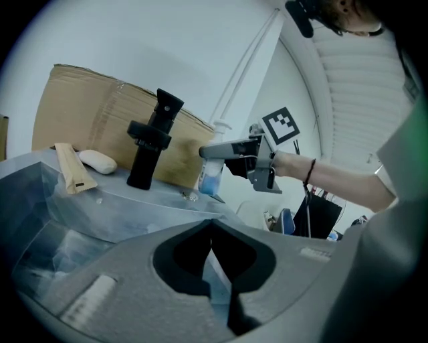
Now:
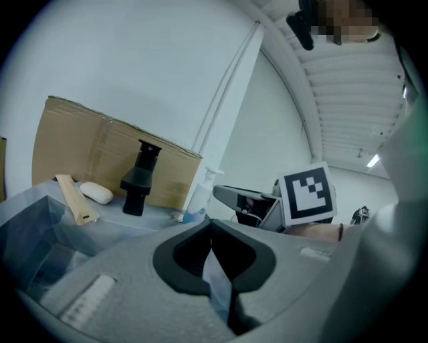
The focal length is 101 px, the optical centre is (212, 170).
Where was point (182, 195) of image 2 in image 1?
[194, 172]
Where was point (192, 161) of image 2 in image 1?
[209, 135]
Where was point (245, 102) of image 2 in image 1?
[262, 86]
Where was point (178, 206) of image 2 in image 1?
[189, 184]
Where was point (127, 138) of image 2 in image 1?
[139, 102]
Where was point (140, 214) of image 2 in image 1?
[147, 188]
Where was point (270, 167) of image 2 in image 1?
hidden
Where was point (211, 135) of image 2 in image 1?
[230, 111]
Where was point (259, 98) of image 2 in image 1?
[276, 85]
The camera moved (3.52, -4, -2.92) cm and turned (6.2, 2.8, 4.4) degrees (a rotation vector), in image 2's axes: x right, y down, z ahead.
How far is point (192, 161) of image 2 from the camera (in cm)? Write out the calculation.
Same point in image 1: (209, 135)
Lens distortion: small
With the camera's turn undone = (209, 135) rotated by (-6.2, -2.8, -4.4) degrees = (202, 147)
Parallax in y = 147 - 161 = -14 px
Pixels from centre = 147 - 170 = -23 px
Depth = (focal length · move down - pixels from centre · move ahead) / parallax = (101 · (-4) - (-23) · (-2.92)) / (-14) = (-404 - 67.16) / (-14) = -471.16 / (-14) = 33.7 cm
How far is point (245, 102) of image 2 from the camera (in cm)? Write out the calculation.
Same point in image 1: (262, 86)
Lens distortion: too large to triangulate
Depth ≈ 69.2 cm
